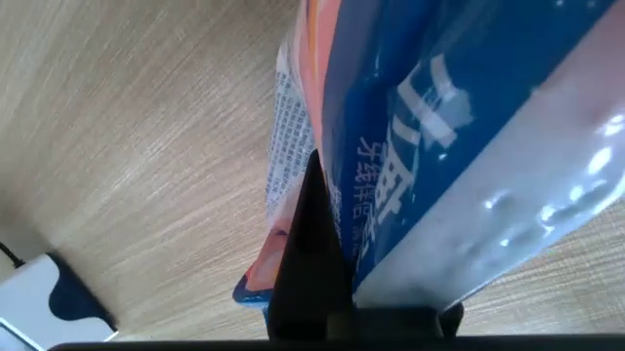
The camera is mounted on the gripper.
Of pixel (x=89, y=38) and pixel (x=42, y=138), the one nearer the lens is pixel (x=89, y=38).
Seen from the camera, of pixel (x=220, y=81) and pixel (x=154, y=213) the further one is pixel (x=154, y=213).
The distance between the lens and pixel (x=566, y=273) is 178 mm.
In camera coordinates, pixel (x=117, y=164) has a depth of 260 mm.
The segment joining pixel (x=154, y=213) and pixel (x=42, y=138) has a length of 130 mm.
